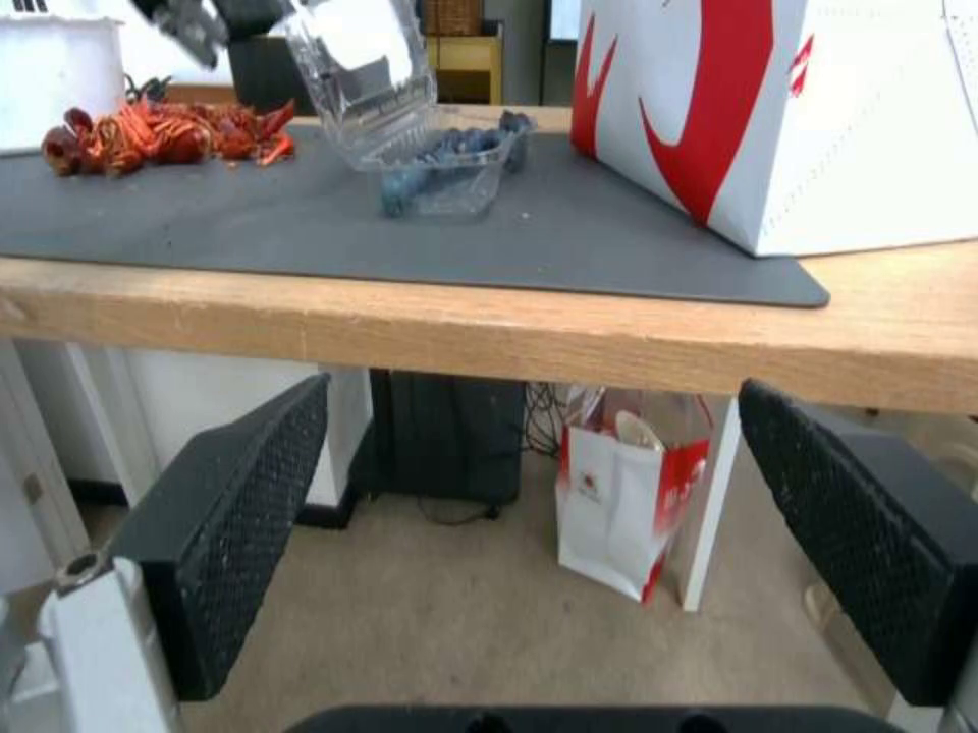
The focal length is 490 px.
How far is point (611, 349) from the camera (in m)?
0.23
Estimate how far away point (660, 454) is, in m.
0.96
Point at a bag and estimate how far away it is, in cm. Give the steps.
Location: (633, 446)
Edges: (556, 482), (687, 502)
Apparent size = sqrt((687 - 556)^2 + (502 - 482)^2) = 133 px
Actual size: about 27.7 cm
Distance from the camera = focal length * actual size / apparent size = 490 * 27.7 / 133 = 102.1 cm
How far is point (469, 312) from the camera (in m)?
0.24
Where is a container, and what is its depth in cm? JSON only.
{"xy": [59, 59], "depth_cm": 47.4}
